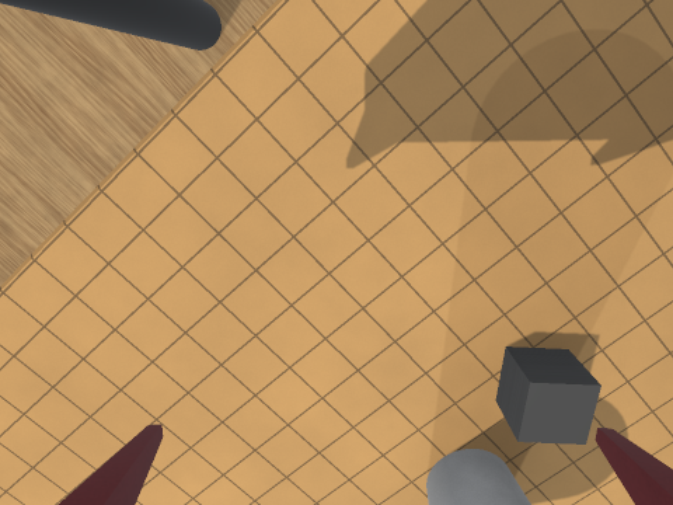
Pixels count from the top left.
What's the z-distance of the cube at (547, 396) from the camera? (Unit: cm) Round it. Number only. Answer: 24
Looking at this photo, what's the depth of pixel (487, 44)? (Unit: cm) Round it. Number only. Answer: 22
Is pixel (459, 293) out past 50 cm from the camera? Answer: No.
